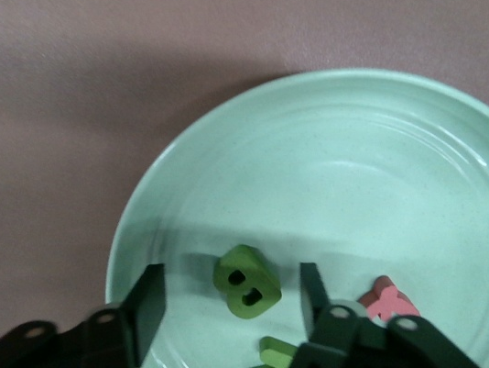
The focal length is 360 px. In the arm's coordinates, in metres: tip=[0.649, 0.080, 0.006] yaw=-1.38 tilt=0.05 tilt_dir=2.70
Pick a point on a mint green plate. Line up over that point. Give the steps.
Mint green plate: at (367, 174)
Going straight down, the gripper lands at: (231, 278)
Gap right in the image ≈ 0.062 m
Gap up in the image ≈ 0.048 m
Image right, in the arm's axes = (cos(yaw), sin(yaw)) = (cos(-1.38), sin(-1.38)) = (0.190, -0.982)
Image up, in the arm's axes = (-sin(yaw), cos(yaw)) = (0.982, 0.190)
Move = gap right · image right + gap up · image up = 0.062 · (0.190, -0.982) + 0.048 · (0.982, 0.190) = (0.059, -0.052) m
Target = tip + move = (0.649, 0.080) + (0.059, -0.052) = (0.708, 0.028) m
Length of the move = √(0.059² + (-0.052)²) = 0.079 m
Already lined up (within 0.02 m)? 0.079 ≥ 0.02, so no
